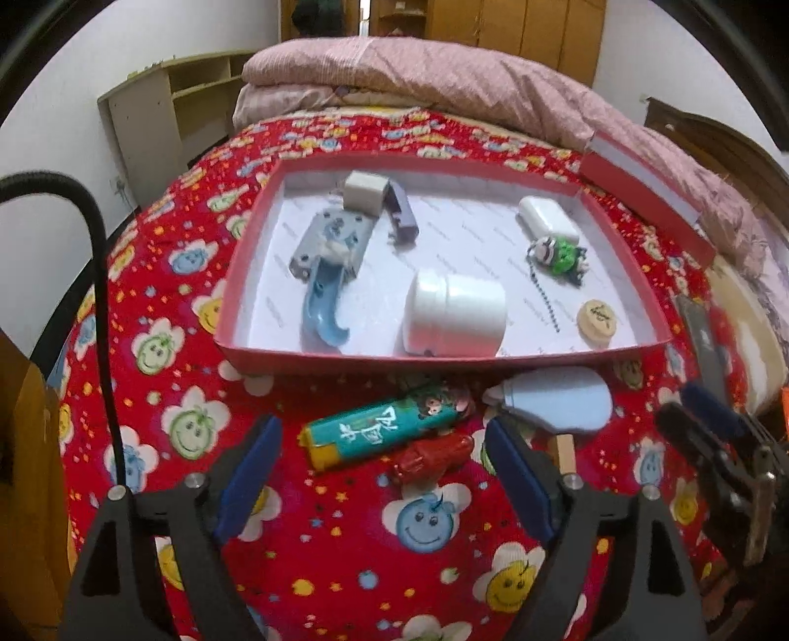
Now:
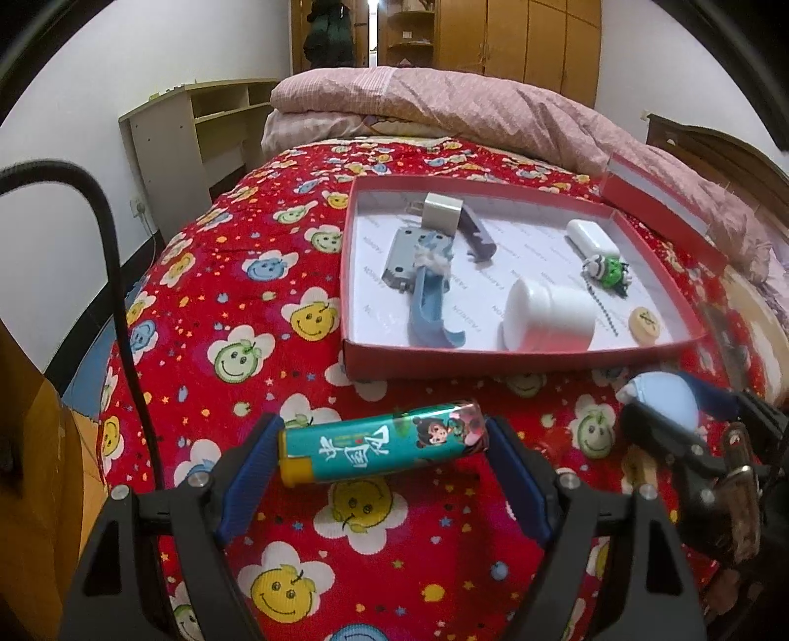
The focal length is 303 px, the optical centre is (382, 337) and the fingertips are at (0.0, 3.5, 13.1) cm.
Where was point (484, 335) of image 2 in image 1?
[382, 329]
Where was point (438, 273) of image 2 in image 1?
[338, 262]
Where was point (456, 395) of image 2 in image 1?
[341, 395]
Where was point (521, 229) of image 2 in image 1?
[464, 207]
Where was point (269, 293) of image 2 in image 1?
[185, 287]
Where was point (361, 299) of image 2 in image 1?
[264, 290]
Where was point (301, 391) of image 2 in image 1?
[198, 384]
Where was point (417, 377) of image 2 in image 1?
[303, 374]
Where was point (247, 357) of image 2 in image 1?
[163, 350]
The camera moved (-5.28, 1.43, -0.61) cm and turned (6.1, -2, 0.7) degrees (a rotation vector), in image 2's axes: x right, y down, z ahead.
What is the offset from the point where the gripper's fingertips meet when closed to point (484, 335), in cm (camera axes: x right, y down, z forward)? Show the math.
In image 1: (382, 329)
Lens distortion: small
With the camera's turn undone = (382, 329) rotated by (-6.1, 2, -0.7) degrees = (393, 361)
Shift in x = 393 - 484 = -91 px
Pixels from centre = 393 - 382 = 11 px
Depth = (focal length * move right - pixels from centre * move ahead) / shift = (303 * (-5.28) - 11 * (-0.61)) / (-91) = (-1599.84 - (-6.71)) / (-91) = -1593.13 / (-91) = 17.5 cm
Right of the camera: about 6.2 cm
Down from the camera: about -0.1 cm
From the fingertips = (right, down, depth) - fingertips = (6.2, -0.1, 17.5) - (0.0, 3.5, 13.1) = (6.2, -3.6, 4.4) cm
Would closing now pinch that exact spot? no
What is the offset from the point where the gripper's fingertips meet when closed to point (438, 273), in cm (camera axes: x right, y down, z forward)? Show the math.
In image 1: (338, 262)
Lens distortion: small
With the camera's turn undone = (338, 262) rotated by (-6.1, 2, -0.7) degrees = (349, 296)
Shift in x = 349 - 438 = -89 px
Pixels from centre = 349 - 382 = -33 px
Depth = (focal length * move right - pixels from centre * move ahead) / shift = (303 * (-5.28) - (-33) * (-0.61)) / (-89) = (-1599.84 - 20.13) / (-89) = -1619.97 / (-89) = 18.2 cm
Right of the camera = (x - centre x) * depth / focal length = (438 - 382) * 18.2 / 303 = 3.4 cm
Down from the camera = (y - centre y) * depth / focal length = (273 - 337) * 18.2 / 303 = -3.8 cm
From the fingertips = (right, down, depth) - fingertips = (3.4, -3.8, 18.2) - (0.0, 3.5, 13.1) = (3.4, -7.3, 5.1) cm
Would closing now pinch that exact spot? no
